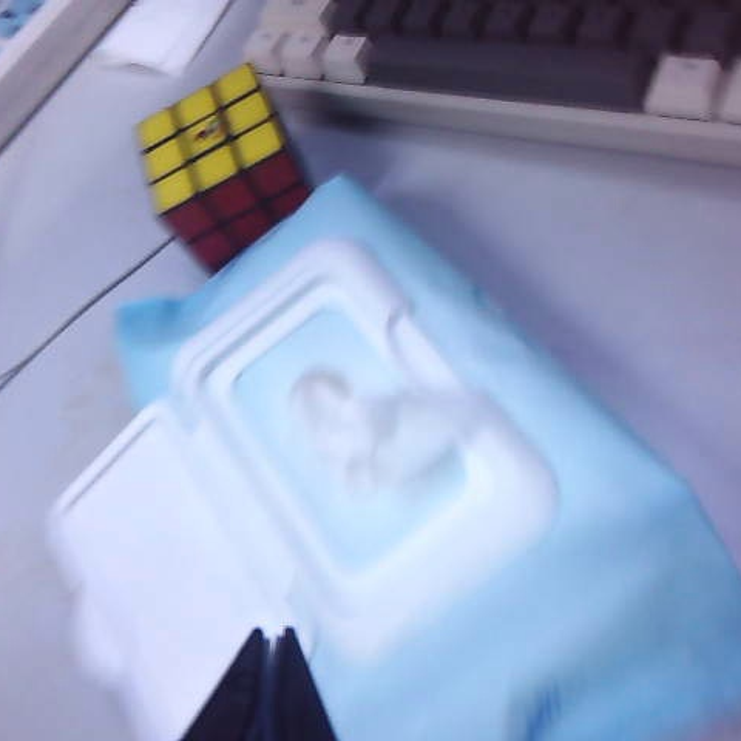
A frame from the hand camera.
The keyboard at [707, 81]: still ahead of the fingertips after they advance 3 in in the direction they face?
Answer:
Yep.
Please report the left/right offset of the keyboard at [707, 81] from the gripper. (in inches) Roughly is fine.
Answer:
right by 5
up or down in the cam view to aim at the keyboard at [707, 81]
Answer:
up
